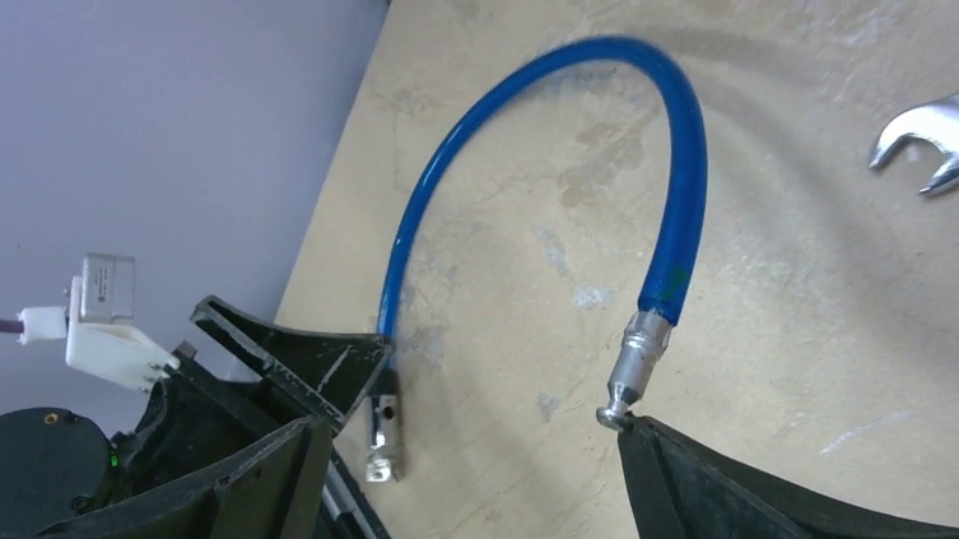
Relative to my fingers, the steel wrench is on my right.
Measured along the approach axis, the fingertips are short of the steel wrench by 0.110 m.
